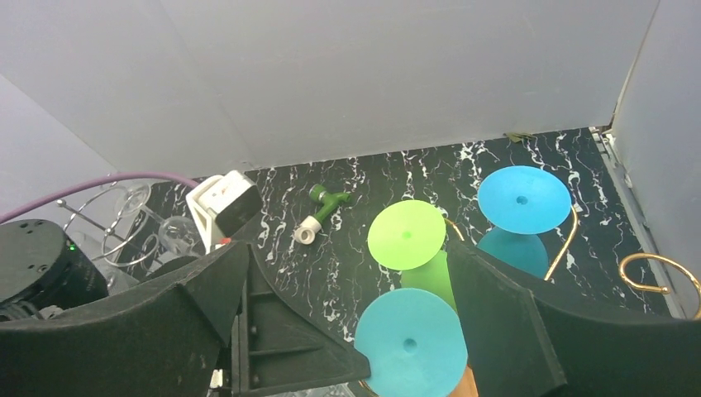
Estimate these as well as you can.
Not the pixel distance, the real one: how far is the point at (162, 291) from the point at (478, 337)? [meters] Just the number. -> 0.094
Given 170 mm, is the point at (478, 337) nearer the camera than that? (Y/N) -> Y
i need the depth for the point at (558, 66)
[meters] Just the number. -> 0.646
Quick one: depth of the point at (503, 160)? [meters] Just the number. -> 0.750
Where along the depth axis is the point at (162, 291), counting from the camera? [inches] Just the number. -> 3.5
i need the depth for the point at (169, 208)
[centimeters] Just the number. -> 93.5
